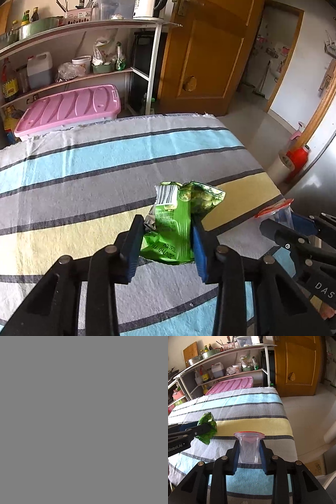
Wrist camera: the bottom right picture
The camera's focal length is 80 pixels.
pixel column 202, row 403 depth value: 261 mm
pixel column 195, row 409 range from camera: 243 mm
nearest pick (pixel column 298, row 414, pixel column 213, row 407): pixel column 213, row 407
measured distance pixel column 195, row 409 to pixel column 306, row 429: 913 mm
lens-to-pixel column 302, row 438 distance: 639 mm
viewer distance to pixel column 272, row 460: 71 mm
pixel column 306, row 429 distance from viewpoint: 691 mm
